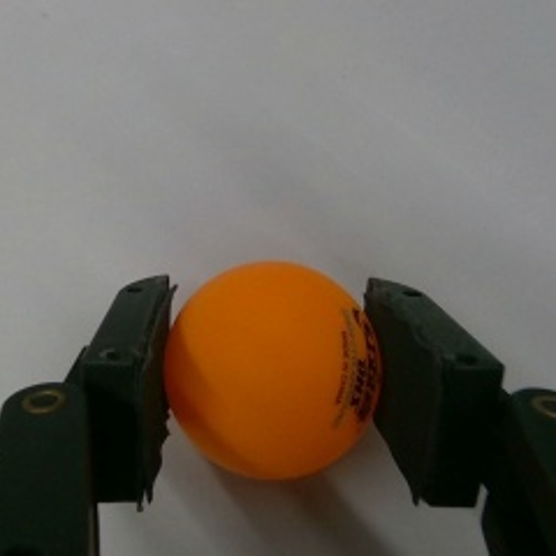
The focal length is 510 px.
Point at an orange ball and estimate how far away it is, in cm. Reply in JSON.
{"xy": [274, 360], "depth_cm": 6.7}
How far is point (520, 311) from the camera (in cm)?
12.2
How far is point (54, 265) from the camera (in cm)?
13.0
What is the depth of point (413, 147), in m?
0.144
